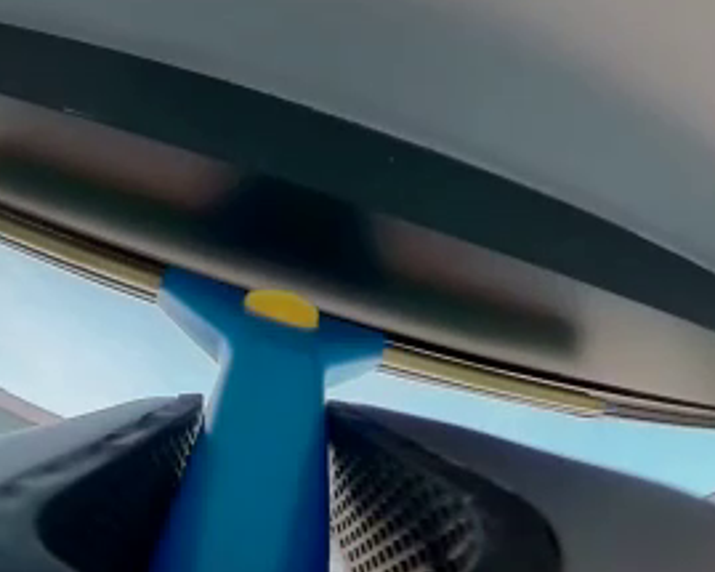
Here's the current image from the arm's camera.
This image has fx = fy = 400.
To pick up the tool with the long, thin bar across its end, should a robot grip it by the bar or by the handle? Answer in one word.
Handle
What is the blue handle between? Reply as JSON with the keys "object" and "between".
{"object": "blue handle", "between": "the two gripper fingers"}
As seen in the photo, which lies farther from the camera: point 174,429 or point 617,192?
Point 617,192.
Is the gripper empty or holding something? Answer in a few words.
Holding something
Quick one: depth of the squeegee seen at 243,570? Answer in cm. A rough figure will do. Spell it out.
Seven centimetres.
